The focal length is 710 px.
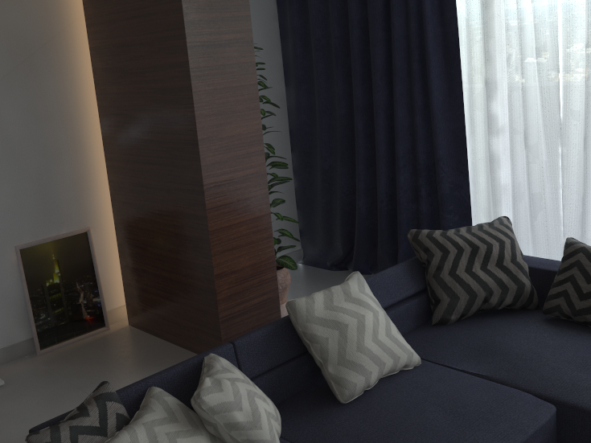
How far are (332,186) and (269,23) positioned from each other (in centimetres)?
134

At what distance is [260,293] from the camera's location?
4.18 m

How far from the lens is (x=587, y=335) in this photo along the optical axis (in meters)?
3.25

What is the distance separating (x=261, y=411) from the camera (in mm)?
2491

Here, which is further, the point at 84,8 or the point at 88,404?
the point at 84,8

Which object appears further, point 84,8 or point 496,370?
point 84,8

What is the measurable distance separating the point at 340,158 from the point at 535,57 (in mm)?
1654

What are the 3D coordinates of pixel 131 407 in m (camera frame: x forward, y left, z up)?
(2.51, 0.57, -0.65)

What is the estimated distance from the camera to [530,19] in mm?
4062

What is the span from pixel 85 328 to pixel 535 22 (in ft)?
11.0

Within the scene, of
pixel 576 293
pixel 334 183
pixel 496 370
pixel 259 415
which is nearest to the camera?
pixel 259 415

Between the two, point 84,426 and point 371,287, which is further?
point 371,287

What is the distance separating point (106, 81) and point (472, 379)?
2747 millimetres

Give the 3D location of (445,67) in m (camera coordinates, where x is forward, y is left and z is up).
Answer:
(4.47, -0.95, 0.98)

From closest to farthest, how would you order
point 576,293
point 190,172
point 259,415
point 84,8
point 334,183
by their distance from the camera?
point 259,415
point 576,293
point 190,172
point 84,8
point 334,183

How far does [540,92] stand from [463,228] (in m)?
1.04

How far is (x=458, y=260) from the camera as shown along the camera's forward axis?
356cm

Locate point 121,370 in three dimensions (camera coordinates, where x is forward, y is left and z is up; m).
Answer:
(4.12, 1.00, -0.85)

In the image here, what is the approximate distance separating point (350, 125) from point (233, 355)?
8.93 ft

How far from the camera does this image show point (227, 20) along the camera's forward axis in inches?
149

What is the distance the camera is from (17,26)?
4154mm

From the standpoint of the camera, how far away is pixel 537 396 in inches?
112

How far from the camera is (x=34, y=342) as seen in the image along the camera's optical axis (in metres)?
4.47
